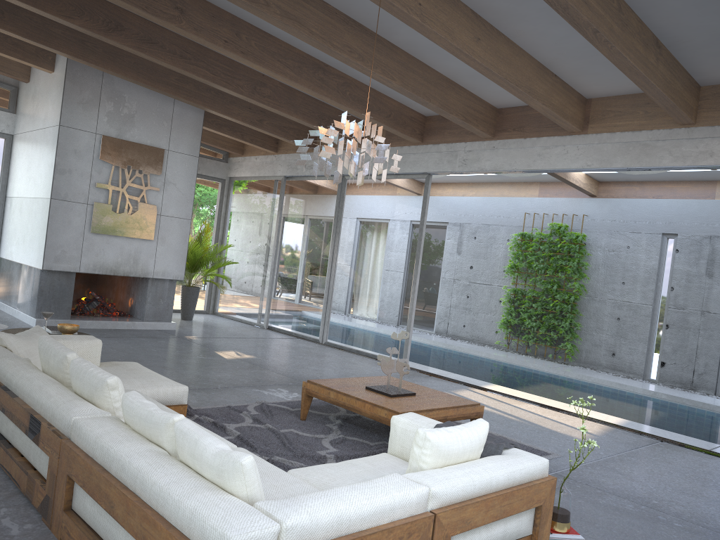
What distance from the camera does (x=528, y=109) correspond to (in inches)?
295

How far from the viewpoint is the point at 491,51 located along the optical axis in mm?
5678

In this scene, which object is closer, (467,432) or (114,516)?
(114,516)

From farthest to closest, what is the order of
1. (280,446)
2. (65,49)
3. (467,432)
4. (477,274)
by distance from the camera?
(477,274) > (65,49) > (280,446) > (467,432)

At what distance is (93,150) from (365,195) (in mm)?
3931

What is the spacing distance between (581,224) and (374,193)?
4.20 metres

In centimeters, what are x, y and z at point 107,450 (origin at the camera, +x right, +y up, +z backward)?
(-103, -74, -254)

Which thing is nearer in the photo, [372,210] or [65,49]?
[65,49]

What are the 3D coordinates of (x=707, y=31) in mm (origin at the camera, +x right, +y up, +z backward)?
(2835, 1941, -5085)

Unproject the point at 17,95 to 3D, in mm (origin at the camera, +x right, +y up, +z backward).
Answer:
(-5317, 2716, -9692)

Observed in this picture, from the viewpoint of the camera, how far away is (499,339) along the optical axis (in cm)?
1251

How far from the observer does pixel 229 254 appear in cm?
1215

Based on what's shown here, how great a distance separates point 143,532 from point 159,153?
771 cm

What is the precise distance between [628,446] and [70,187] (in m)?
7.39

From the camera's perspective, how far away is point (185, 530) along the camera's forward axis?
2.05 metres

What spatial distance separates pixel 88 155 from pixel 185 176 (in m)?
1.46

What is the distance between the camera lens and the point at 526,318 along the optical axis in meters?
11.9

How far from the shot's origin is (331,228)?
1016 cm

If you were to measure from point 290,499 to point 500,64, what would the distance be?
15.7ft

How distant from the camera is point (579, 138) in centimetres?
699

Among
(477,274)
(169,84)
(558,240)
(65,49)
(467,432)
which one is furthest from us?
(477,274)

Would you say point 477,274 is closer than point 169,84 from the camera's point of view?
No

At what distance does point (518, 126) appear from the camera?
7.58 metres
